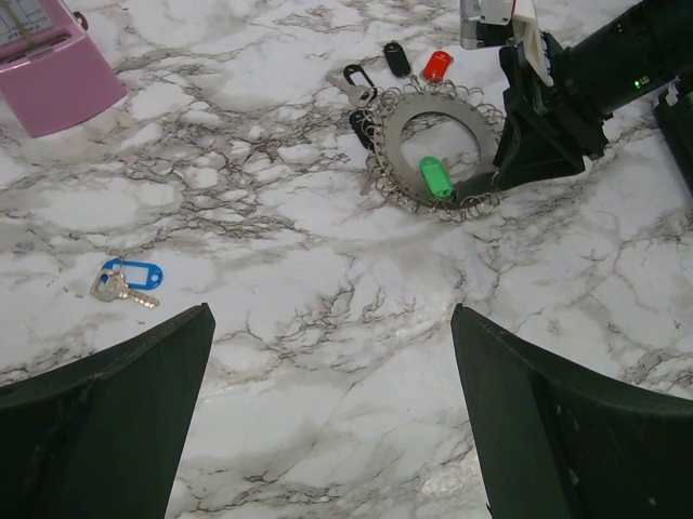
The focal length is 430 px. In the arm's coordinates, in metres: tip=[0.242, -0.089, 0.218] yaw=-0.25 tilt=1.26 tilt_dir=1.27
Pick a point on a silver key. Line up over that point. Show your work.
Silver key: pixel (109, 287)
Spot straight below the gripper: (307, 384)
Offset right in the image ≈ -0.161 m
Offset up in the image ≈ 0.074 m
Image right, in the arm's axes = (cos(yaw), sin(yaw)) = (cos(-0.25), sin(-0.25)) = (0.969, -0.247)
Image up, in the arm's axes = (-sin(yaw), cos(yaw)) = (0.247, 0.969)
Move = offset right × image right + offset up × image up = -0.161 × (0.969, -0.247) + 0.074 × (0.247, 0.969) = (-0.138, 0.111) m
Target = tip + move = (0.242, -0.089) + (-0.138, 0.111) = (0.104, 0.022) m
Length of the move = √((-0.138)² + 0.111²) = 0.177 m
Lined up to begin with (within 0.02 m)? 0.177 ≥ 0.02, so no
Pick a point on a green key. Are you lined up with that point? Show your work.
Green key: pixel (431, 168)
Spot straight below the gripper: (307, 384)
Offset right in the image ≈ 0.115 m
Offset up in the image ≈ 0.205 m
Image right, in the arm's axes = (cos(yaw), sin(yaw)) = (cos(-0.25), sin(-0.25)) = (0.969, -0.247)
Image up, in the arm's axes = (-sin(yaw), cos(yaw)) = (0.247, 0.969)
Move = offset right × image right + offset up × image up = 0.115 × (0.969, -0.247) + 0.205 × (0.247, 0.969) = (0.162, 0.170) m
Target = tip + move = (0.242, -0.089) + (0.162, 0.170) = (0.404, 0.081) m
Length of the move = √(0.162² + 0.170²) = 0.235 m
Lined up (within 0.02 m)? 0.235 ≥ 0.02, so no
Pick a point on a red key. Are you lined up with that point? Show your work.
Red key: pixel (436, 67)
Spot straight below the gripper: (307, 384)
Offset right in the image ≈ 0.131 m
Offset up in the image ≈ 0.336 m
Image right, in the arm's axes = (cos(yaw), sin(yaw)) = (cos(-0.25), sin(-0.25)) = (0.969, -0.247)
Image up, in the arm's axes = (-sin(yaw), cos(yaw)) = (0.247, 0.969)
Move = offset right × image right + offset up × image up = 0.131 × (0.969, -0.247) + 0.336 × (0.247, 0.969) = (0.210, 0.293) m
Target = tip + move = (0.242, -0.089) + (0.210, 0.293) = (0.452, 0.204) m
Length of the move = √(0.210² + 0.293²) = 0.360 m
Lined up (within 0.02 m)? 0.360 ≥ 0.02, so no
